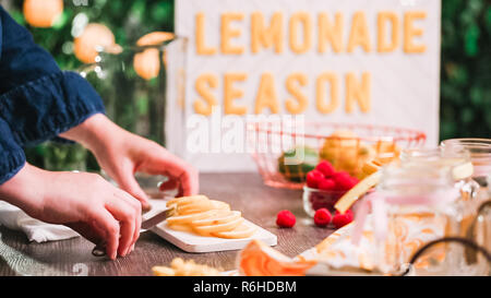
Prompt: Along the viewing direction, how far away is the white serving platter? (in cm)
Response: around 104.8 cm

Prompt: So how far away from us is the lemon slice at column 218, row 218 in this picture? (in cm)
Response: around 107.9 cm

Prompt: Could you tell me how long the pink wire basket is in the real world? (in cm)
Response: around 28.5 cm

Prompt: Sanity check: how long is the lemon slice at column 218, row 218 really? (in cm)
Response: around 6.1 cm

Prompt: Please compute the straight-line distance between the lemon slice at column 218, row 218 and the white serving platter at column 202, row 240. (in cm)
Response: around 4.3 cm

